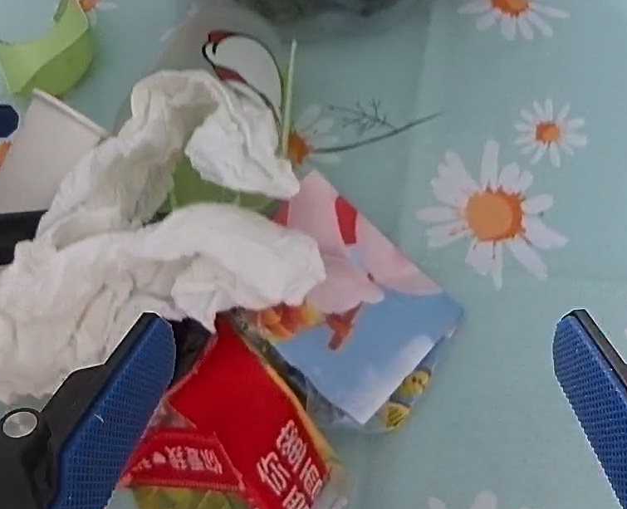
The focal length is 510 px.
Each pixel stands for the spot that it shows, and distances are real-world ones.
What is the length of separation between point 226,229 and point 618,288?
0.165 meters

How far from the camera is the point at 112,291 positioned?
165 mm

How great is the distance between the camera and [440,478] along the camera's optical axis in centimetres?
18.9

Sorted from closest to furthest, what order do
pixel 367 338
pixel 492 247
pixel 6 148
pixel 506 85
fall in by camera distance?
pixel 367 338
pixel 492 247
pixel 506 85
pixel 6 148

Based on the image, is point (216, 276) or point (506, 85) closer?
point (216, 276)

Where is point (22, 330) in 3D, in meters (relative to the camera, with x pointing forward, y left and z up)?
(0.149, 0.096, -0.028)

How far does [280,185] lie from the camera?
16.7 centimetres

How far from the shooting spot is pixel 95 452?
3.17 inches

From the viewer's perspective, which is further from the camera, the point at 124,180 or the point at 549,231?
the point at 549,231

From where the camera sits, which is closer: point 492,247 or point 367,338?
point 367,338

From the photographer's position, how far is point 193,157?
0.519 feet

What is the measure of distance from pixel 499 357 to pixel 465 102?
0.126 m

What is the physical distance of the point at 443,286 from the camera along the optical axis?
21.3 cm

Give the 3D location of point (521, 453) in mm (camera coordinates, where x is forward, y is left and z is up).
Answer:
(185, -82, -84)

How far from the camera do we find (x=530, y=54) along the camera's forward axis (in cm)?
24.0

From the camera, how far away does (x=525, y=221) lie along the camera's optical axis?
0.214m

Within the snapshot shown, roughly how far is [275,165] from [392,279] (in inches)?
2.78

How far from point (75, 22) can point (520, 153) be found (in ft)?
0.927

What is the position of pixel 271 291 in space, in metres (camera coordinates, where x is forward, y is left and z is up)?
(0.173, 0.014, -0.012)

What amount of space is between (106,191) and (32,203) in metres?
0.049

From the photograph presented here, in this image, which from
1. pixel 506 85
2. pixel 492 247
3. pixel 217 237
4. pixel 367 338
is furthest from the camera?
pixel 506 85

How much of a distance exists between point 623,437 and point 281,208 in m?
0.153

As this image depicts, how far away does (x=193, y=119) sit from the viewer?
0.594 feet
